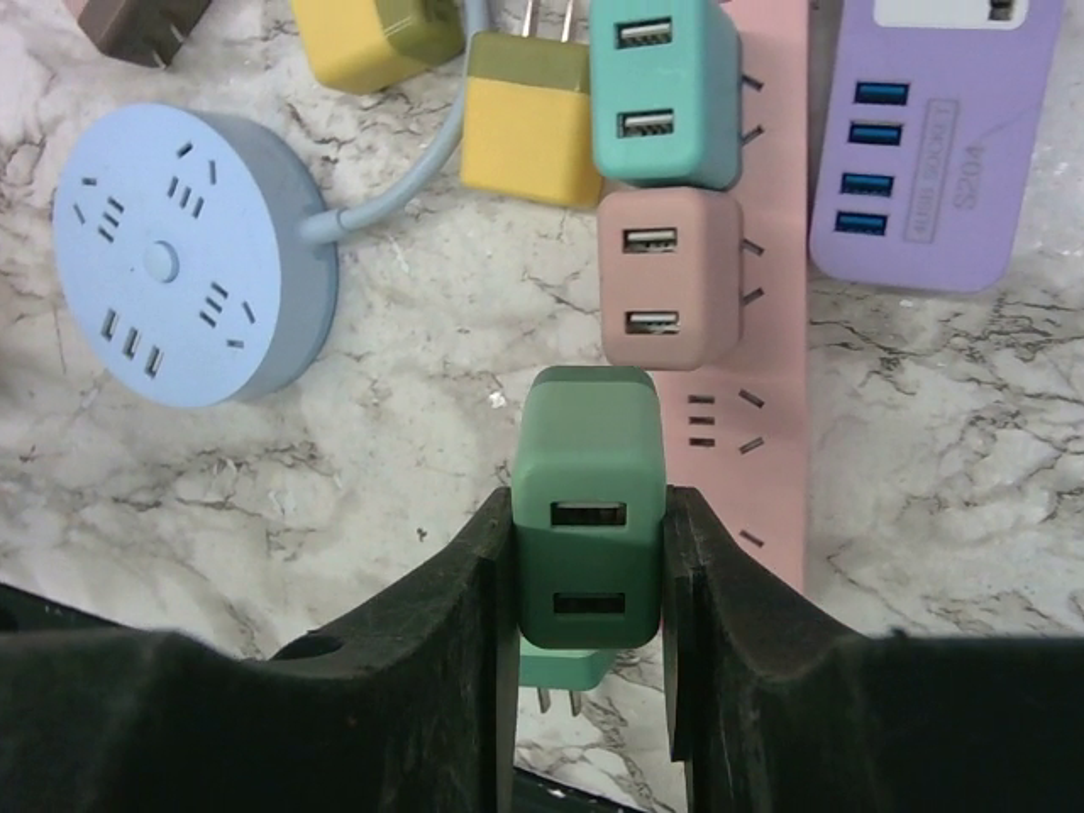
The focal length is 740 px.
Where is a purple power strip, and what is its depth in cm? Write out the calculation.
Position in the image: (939, 88)
Edges: (828, 121), (1032, 152)
Size in the image = sqrt((1032 - 828)**2 + (152 - 121)**2) = 206 px
Actual size ~ 4.8 cm
Distance from the camera = focal length * actual size / size in the image = 740 * 4.8 / 206 = 17.2 cm
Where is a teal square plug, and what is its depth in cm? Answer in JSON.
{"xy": [664, 41], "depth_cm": 15.1}
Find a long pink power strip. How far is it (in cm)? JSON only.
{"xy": [734, 405], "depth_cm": 20.9}
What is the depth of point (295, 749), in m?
0.043
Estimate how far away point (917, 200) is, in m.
0.181
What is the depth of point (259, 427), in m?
0.302
